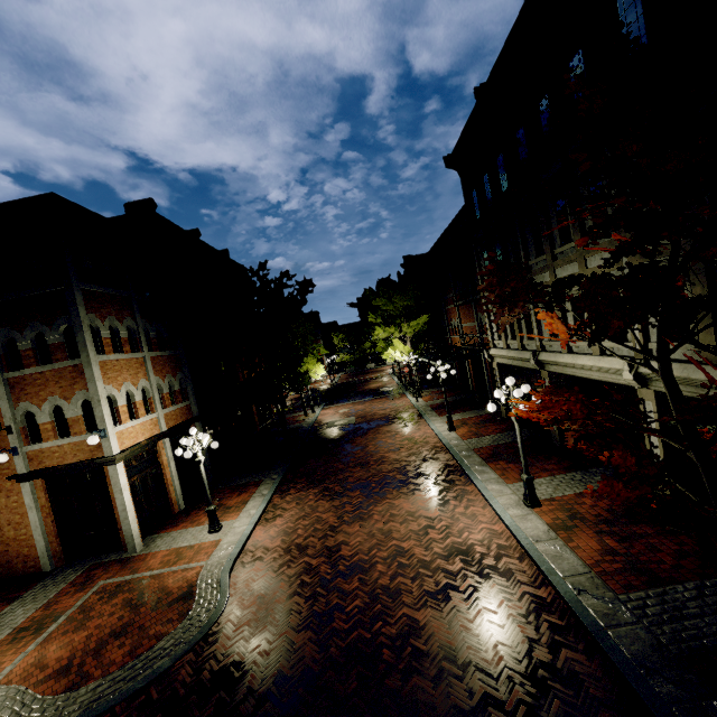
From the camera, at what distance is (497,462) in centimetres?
1352

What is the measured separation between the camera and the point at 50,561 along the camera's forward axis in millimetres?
12133

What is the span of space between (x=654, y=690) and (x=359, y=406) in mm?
26373

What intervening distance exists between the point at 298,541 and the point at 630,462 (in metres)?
9.38

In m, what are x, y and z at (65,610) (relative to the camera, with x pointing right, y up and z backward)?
(-7.88, -6.77, -9.65)

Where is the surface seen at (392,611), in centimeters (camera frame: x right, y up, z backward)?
(71, -528, -749)

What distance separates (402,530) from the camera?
10.4m

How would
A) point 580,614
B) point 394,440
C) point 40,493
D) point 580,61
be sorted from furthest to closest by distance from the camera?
point 394,440 → point 40,493 → point 580,61 → point 580,614

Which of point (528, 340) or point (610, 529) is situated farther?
point (528, 340)

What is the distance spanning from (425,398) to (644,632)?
2231 centimetres

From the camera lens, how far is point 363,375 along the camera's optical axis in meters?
54.9

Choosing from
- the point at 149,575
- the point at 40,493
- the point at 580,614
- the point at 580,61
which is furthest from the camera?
the point at 40,493

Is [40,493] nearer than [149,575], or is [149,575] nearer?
[149,575]

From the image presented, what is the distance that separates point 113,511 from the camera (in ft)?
40.7

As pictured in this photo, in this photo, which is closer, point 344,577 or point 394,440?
point 344,577

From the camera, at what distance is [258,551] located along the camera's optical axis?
10.8 meters

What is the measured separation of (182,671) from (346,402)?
27.0 metres

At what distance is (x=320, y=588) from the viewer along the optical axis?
28.3 ft

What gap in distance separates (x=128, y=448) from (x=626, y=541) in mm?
14732

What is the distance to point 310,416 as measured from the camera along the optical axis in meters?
30.0

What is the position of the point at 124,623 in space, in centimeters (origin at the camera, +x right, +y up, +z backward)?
(-563, -639, -864)

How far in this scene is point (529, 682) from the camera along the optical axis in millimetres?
5523

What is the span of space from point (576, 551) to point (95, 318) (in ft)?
51.6
